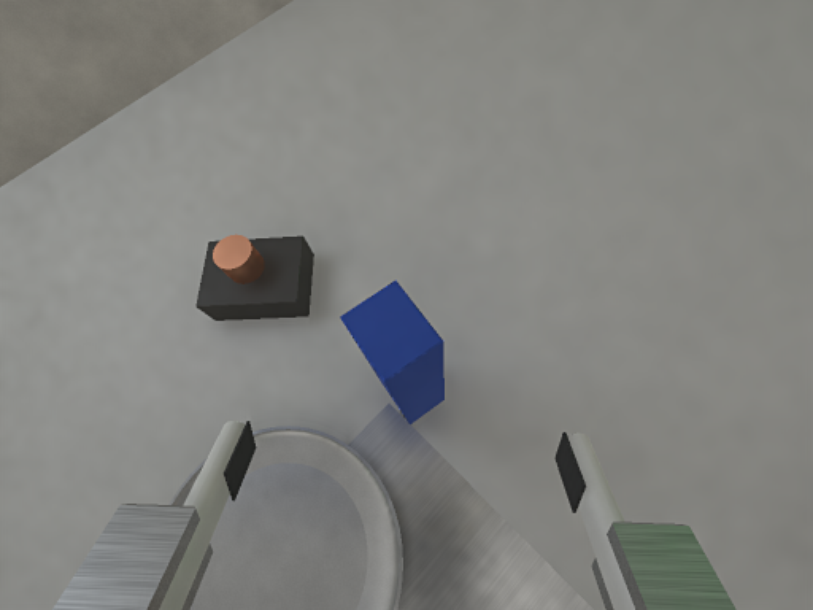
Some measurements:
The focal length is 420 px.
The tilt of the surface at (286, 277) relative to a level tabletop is 0°.
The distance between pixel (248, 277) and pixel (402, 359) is 18.2cm.
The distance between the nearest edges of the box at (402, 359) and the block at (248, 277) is 8.1cm.
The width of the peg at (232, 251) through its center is 2.8cm.
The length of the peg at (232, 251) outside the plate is 2.4cm.
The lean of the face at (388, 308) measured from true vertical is 90°.
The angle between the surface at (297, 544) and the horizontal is 0°.
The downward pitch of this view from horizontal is 67°.
